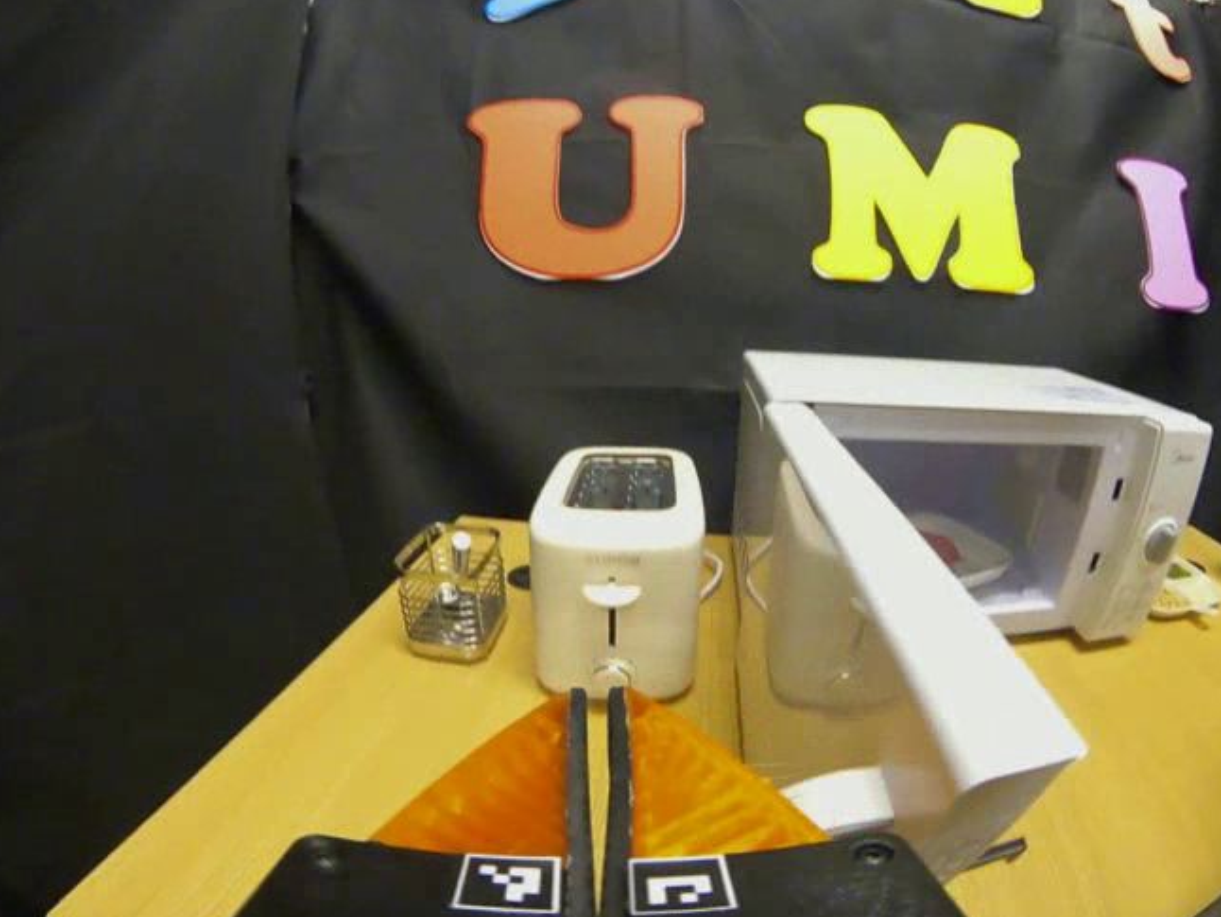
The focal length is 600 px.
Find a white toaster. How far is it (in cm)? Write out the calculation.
Pixel: (619, 566)
Endpoints: (532, 573), (700, 573)
Apparent span = 700 - 532 = 168 px
True span ≈ 10.5 cm
Distance from the camera = focal length · true span / apparent span = 600 · 10.5 / 168 = 37.5 cm
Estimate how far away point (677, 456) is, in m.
0.52
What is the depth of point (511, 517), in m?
0.78
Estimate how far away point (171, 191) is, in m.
0.50
